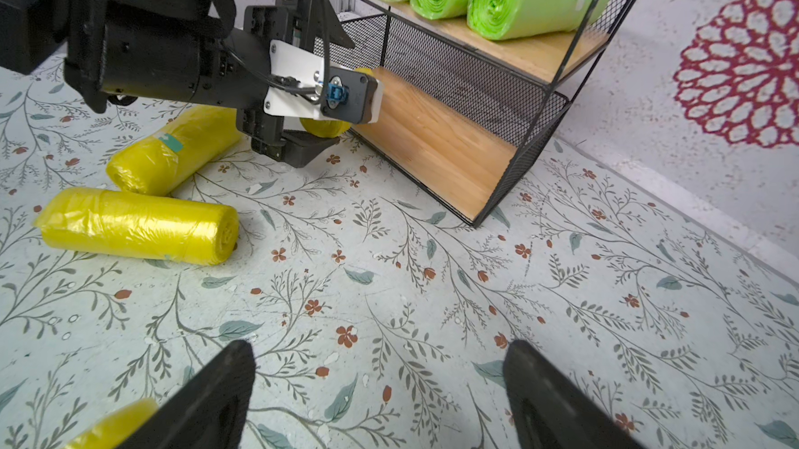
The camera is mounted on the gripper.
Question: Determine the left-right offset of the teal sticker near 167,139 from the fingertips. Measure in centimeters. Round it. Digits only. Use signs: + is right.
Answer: -20

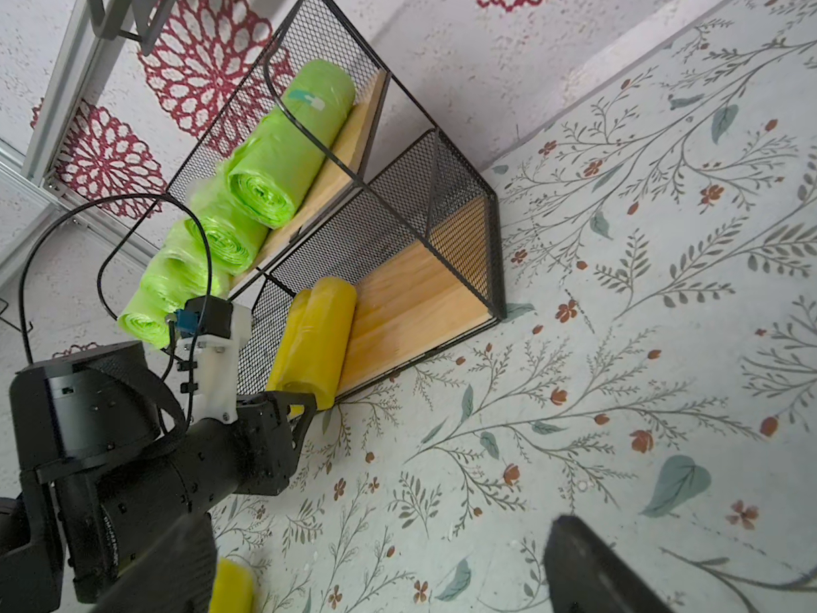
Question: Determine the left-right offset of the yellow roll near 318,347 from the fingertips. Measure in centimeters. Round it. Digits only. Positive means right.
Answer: -6

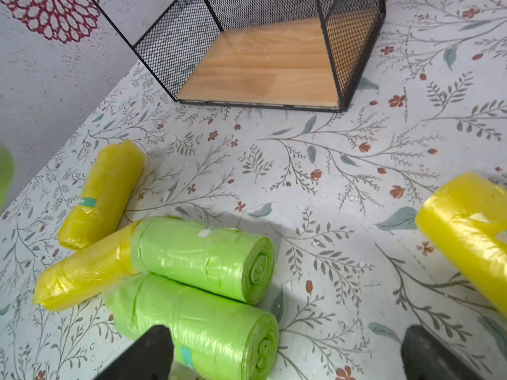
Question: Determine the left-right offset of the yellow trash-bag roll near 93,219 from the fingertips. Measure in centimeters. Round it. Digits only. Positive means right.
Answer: -23

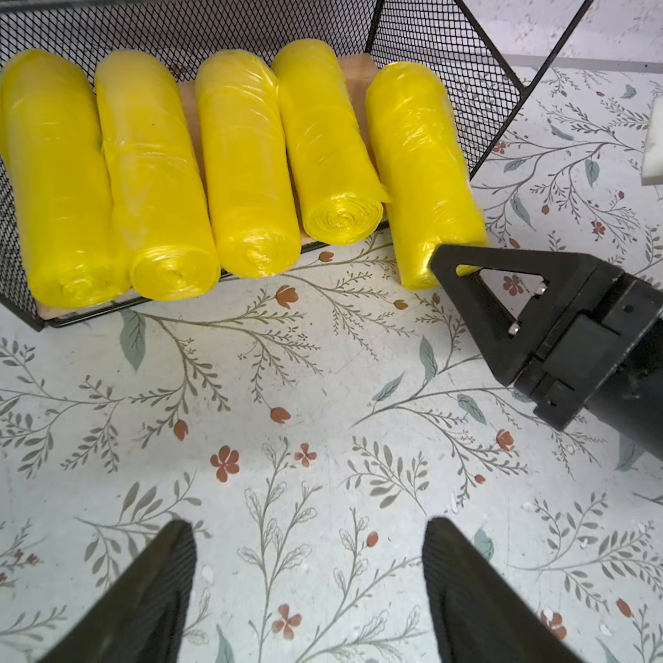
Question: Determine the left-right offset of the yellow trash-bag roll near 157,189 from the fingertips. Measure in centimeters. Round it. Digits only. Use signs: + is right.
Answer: -8

